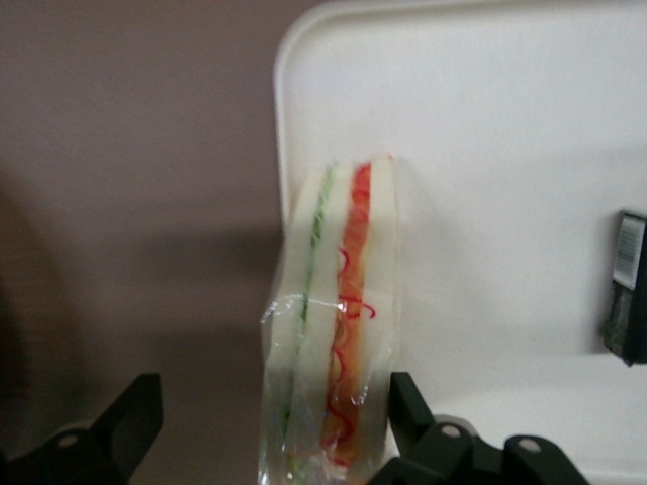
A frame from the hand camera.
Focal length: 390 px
Q: depth from camera for point x=216, y=97
A: 0.213 metres
B: 0.130 metres
A: A
Q: What's the camera depth reading for the sandwich at pixel x=334, y=314?
A: 0.298 metres
B: 0.618 metres
C: 0.069 metres
D: 0.143 metres
A: D
Q: which one is more distant point x=327, y=103 or point x=111, y=236
A: point x=327, y=103
B: point x=111, y=236
A: B
